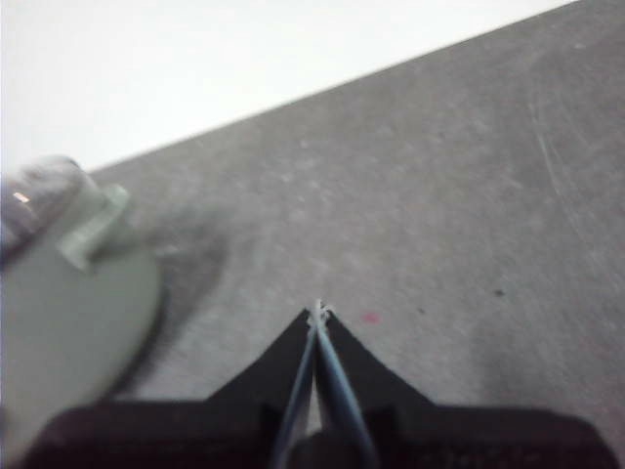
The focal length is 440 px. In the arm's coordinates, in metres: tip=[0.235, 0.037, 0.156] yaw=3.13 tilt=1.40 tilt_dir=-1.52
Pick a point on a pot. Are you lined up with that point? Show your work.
Pot: at (68, 294)
Spot straight below the gripper: below the image
Offset right in the image ≈ -0.199 m
Offset up in the image ≈ 0.139 m
Image right, in the arm's axes = (cos(yaw), sin(yaw)) = (cos(3.13), sin(3.13)) = (-1.000, 0.012)
Image up, in the arm's axes = (-sin(yaw), cos(yaw)) = (-0.012, -1.000)
Move = offset right · image right + offset up · image up = -0.199 · (-1.000, 0.012) + 0.139 · (-0.012, -1.000) = (0.197, -0.141) m
Goal = tip + move = (0.235, 0.037) + (0.197, -0.141) = (0.432, -0.104) m
Length of the move = √(0.197² + (-0.141)²) = 0.242 m
Lined up (within 0.02 m)? 0.242 ≥ 0.02, so no
